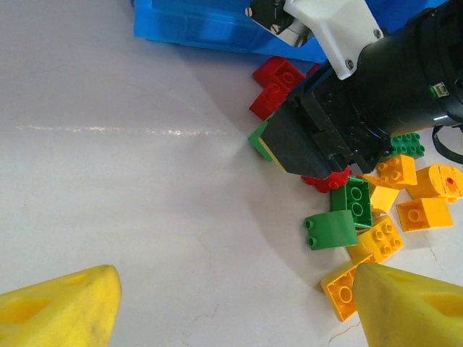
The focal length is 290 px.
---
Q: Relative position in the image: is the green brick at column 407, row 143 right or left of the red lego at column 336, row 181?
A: Right
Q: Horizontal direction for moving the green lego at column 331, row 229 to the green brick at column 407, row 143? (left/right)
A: Right
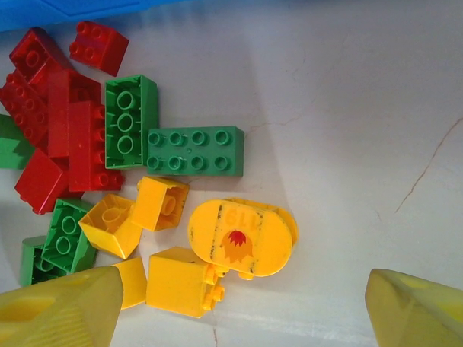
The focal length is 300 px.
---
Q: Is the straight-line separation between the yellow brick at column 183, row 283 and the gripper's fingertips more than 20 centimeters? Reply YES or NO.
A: NO
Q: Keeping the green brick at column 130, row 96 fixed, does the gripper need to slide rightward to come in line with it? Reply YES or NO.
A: NO
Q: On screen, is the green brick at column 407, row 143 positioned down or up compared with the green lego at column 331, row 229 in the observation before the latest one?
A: Up
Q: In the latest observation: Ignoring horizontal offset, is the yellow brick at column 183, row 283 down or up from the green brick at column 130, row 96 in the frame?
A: Down
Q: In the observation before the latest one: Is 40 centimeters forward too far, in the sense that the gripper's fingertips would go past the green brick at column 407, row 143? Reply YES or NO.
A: YES
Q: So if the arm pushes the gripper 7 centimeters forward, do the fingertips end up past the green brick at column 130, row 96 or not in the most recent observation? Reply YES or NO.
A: NO
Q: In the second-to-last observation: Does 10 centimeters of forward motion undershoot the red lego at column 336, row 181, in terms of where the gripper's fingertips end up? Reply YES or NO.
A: YES
